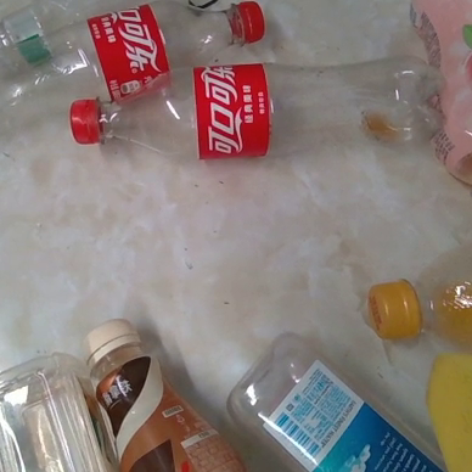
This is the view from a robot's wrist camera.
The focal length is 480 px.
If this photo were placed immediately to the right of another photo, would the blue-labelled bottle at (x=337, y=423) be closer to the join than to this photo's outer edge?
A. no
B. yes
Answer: A. no
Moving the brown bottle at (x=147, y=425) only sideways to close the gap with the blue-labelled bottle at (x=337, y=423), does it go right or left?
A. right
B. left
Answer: A. right
